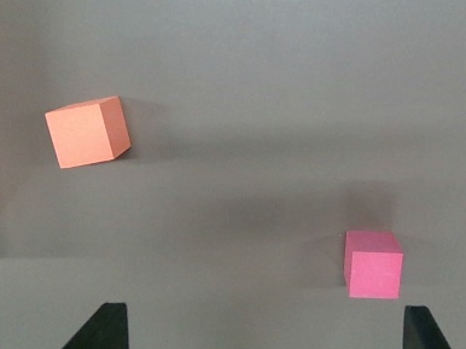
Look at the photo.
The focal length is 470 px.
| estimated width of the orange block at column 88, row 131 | 7.7 centimeters |
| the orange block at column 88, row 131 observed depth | 49.4 centimeters |
